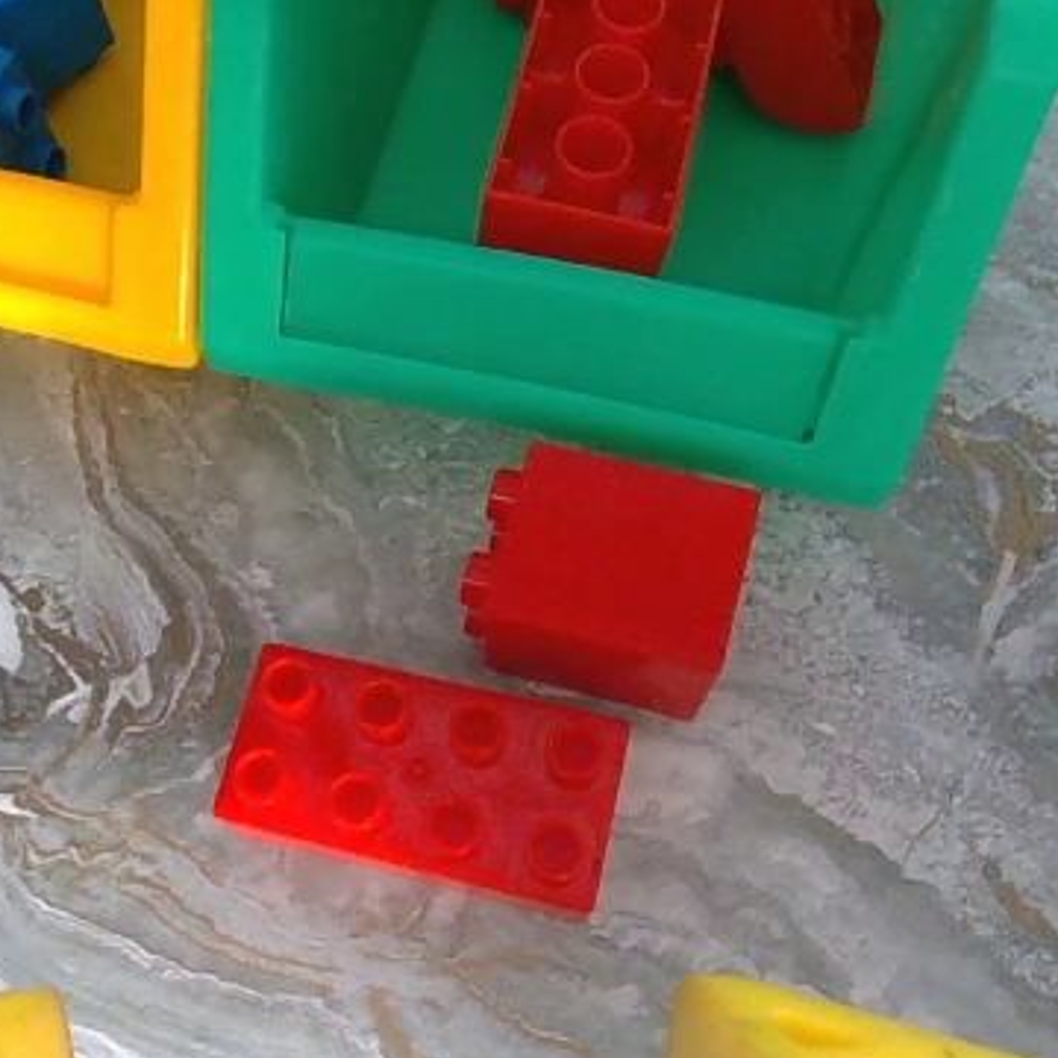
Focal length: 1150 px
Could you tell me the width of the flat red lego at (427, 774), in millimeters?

31 millimeters.

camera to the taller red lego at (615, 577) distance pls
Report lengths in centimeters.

18.2 centimeters.

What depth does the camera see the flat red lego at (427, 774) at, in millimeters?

186 millimeters.

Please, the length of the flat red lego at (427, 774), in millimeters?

63 millimeters.

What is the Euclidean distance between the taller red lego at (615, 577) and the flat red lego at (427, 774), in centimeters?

4.4 centimeters.

